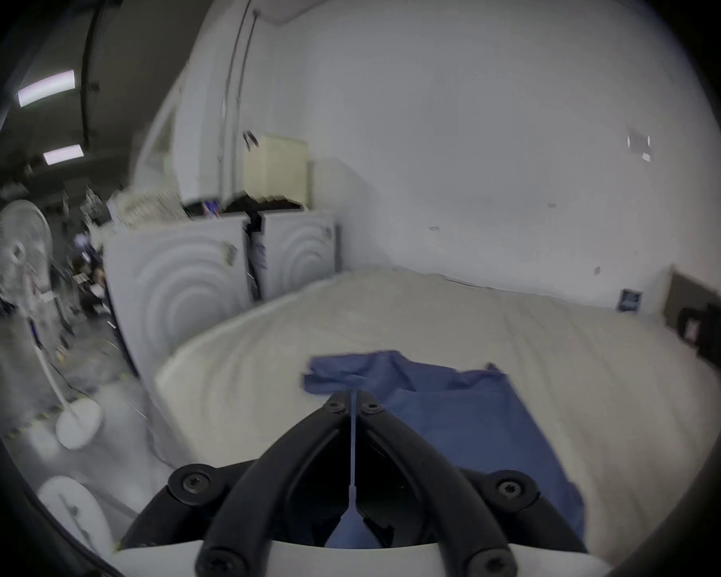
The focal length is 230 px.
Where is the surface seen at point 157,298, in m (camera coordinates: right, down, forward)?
(-0.658, 0.032, 0.546)

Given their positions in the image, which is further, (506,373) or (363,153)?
(363,153)

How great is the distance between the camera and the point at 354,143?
4.288ft

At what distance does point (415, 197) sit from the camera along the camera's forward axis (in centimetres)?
122.3

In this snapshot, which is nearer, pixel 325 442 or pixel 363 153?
pixel 325 442

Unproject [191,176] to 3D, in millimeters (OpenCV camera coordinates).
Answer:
(-1308, -877, 1304)

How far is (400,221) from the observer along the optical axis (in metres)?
1.31

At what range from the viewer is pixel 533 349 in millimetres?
493

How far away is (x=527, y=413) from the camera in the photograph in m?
0.31

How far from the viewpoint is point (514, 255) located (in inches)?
40.30

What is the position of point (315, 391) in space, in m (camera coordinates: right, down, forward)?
(-0.083, 0.194, 0.395)

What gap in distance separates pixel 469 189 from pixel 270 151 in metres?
1.14

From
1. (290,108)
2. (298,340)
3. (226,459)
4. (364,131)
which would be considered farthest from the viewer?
(290,108)

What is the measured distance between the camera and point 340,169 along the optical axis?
1.42m

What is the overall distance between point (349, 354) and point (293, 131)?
1.81 m

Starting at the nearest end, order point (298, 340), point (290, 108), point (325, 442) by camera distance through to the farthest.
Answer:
point (325, 442) < point (298, 340) < point (290, 108)

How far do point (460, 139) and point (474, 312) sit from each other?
944mm

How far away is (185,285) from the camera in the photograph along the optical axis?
2.115 feet

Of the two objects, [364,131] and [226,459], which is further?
[364,131]

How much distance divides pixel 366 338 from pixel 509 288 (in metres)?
0.95

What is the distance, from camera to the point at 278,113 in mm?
1528

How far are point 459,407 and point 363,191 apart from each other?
1335 millimetres

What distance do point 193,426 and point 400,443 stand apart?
428 mm
